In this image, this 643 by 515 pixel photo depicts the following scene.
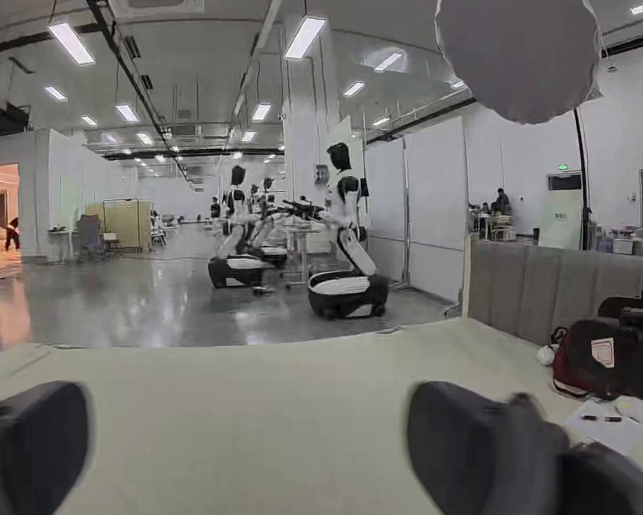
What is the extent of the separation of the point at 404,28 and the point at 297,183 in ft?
14.66

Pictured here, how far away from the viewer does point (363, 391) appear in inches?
33.34

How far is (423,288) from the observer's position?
3.50 metres

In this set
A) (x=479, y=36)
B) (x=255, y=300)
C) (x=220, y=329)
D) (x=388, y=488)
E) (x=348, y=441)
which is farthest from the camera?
(x=255, y=300)

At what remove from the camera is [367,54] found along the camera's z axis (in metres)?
7.06

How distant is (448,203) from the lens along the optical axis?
3.01 m

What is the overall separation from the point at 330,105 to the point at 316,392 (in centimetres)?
630.7

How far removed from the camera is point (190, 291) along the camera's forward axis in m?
3.77

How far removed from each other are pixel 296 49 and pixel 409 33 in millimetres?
3907

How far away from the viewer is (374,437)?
64.5 cm

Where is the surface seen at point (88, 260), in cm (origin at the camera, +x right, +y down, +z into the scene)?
(-492.8, 12.5, 553.1)

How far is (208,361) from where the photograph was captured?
0.99 metres

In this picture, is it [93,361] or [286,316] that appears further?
[286,316]

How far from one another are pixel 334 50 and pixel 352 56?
55.6 cm

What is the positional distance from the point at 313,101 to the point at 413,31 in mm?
3146

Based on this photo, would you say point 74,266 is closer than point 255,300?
No

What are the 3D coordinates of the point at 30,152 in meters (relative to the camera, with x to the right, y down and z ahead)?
(-6.073, -2.213, 4.512)

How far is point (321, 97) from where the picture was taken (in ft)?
19.69

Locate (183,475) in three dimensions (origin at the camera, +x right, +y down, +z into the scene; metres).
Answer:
(-0.235, 0.424, 0.478)

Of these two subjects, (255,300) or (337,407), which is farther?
(255,300)

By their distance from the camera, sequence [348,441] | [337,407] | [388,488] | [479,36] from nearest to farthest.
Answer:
[388,488] < [348,441] < [337,407] < [479,36]

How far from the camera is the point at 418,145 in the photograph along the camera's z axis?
333.2 cm

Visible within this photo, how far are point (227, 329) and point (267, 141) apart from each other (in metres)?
6.93
